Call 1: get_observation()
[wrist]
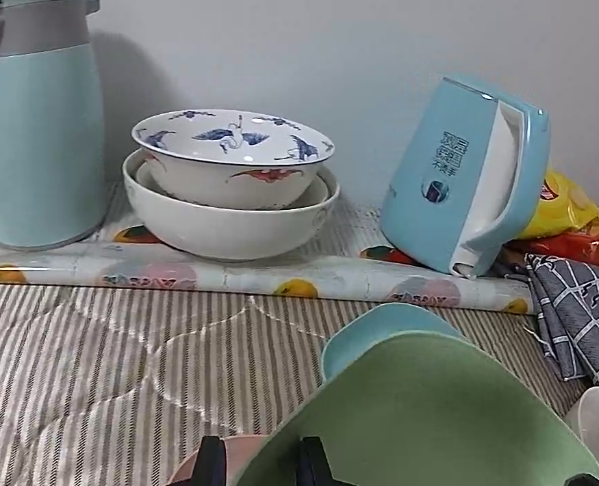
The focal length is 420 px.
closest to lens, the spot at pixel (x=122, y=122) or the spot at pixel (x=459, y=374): spot at pixel (x=459, y=374)
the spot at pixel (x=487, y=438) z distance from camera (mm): 143
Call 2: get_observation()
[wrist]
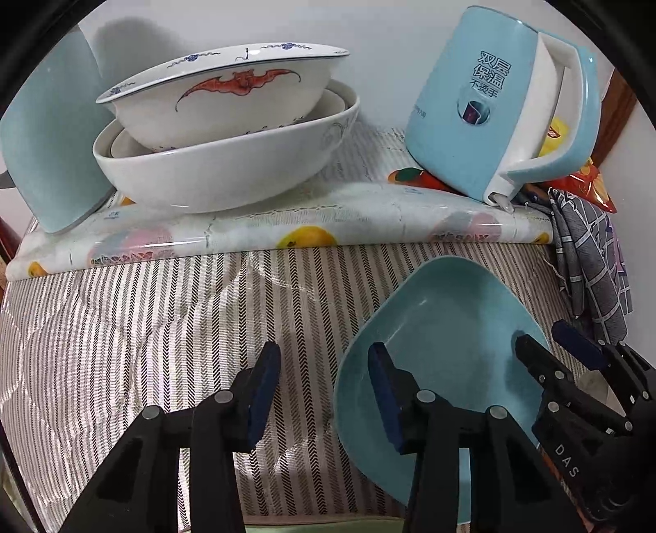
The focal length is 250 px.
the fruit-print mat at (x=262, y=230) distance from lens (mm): 143
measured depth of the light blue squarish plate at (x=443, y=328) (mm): 141
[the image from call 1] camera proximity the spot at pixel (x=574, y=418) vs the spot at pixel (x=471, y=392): spot at pixel (x=471, y=392)
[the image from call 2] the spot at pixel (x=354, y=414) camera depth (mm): 105
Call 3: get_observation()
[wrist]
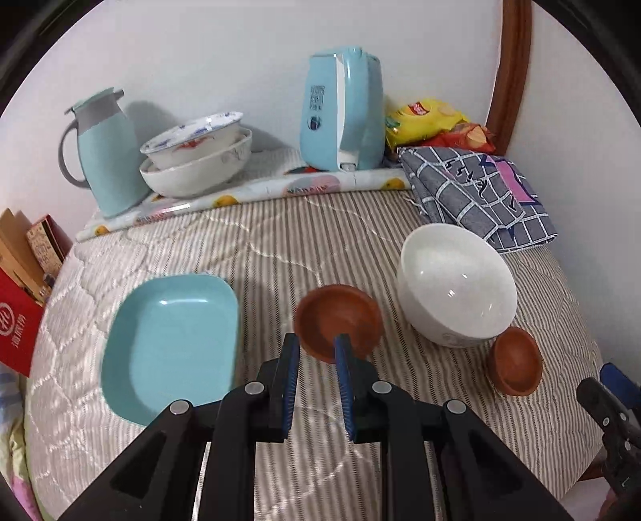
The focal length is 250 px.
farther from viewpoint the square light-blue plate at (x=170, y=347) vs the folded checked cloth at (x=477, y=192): folded checked cloth
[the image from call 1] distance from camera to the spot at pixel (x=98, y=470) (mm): 196
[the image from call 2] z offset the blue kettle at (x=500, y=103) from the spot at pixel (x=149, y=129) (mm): 33
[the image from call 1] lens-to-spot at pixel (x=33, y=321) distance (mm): 273
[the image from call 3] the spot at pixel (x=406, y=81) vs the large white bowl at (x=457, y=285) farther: spot at pixel (x=406, y=81)
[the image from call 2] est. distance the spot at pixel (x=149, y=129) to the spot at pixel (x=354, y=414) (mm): 176
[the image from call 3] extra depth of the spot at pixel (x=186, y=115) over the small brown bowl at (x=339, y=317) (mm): 136
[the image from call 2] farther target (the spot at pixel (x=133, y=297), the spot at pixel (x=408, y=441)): spot at pixel (x=133, y=297)
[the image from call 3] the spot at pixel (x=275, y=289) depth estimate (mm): 246
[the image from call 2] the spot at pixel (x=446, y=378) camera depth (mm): 130
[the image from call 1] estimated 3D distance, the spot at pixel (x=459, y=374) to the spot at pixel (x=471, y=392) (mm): 10
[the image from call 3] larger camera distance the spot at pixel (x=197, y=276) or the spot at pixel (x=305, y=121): spot at pixel (x=305, y=121)
